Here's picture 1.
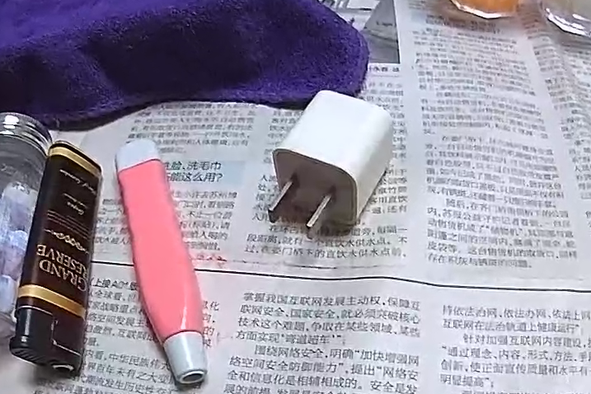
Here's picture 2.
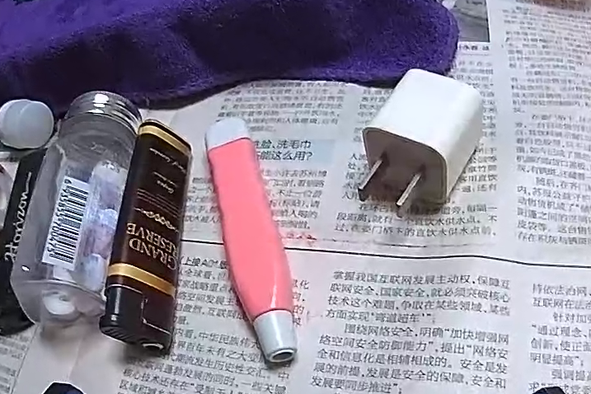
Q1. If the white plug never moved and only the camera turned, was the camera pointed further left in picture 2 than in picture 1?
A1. Yes

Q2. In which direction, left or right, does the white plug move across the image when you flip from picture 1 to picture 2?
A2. Right

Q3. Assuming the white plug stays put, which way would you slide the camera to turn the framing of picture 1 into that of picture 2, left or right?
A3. Left

